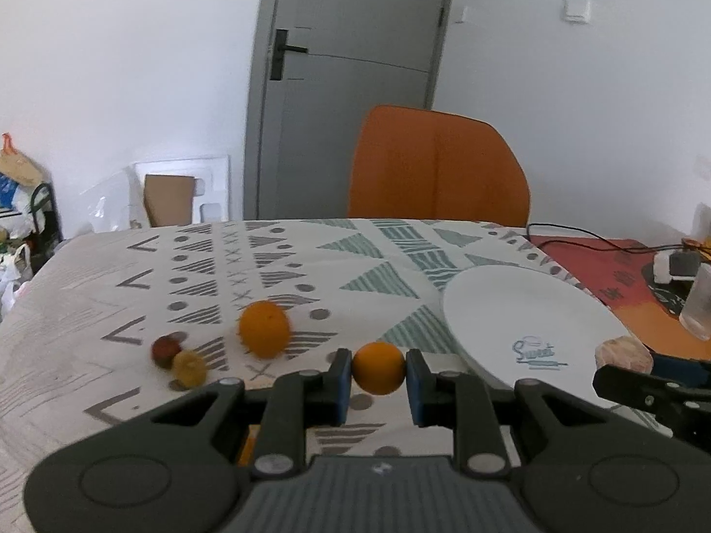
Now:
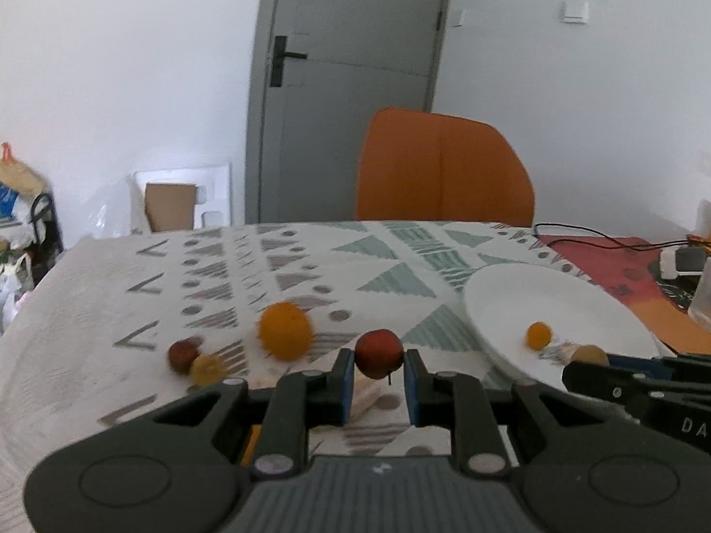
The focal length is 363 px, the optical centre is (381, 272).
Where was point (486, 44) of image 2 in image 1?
[487, 42]
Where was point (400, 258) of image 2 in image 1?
[385, 257]
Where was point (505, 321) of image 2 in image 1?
[486, 323]
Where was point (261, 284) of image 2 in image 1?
[246, 281]
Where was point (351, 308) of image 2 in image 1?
[331, 307]
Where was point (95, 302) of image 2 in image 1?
[87, 296]
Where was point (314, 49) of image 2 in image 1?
[315, 43]
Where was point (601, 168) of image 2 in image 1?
[598, 169]
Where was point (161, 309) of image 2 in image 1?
[149, 305]
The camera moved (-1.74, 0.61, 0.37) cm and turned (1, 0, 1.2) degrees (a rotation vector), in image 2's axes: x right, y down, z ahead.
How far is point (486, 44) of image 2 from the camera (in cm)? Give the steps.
In image 1: (487, 42)
Lens distortion: too large to triangulate
Estimated depth ~ 126.1 cm
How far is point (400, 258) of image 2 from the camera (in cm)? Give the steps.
In image 1: (385, 257)
Lens distortion: small
Without the rotation = (385, 257) rotated by (-1, 0, -1.2) degrees = (385, 263)
Shift in x = 385 - 400 = -15 px
Pixels from centre = 385 - 381 = 4 px
Depth = (focal length * move right - pixels from centre * move ahead) / shift = (363 * (-1.74) - 4 * 0.37) / (-15) = (-631.62 - 1.48) / (-15) = -633.1 / (-15) = 42.2 cm
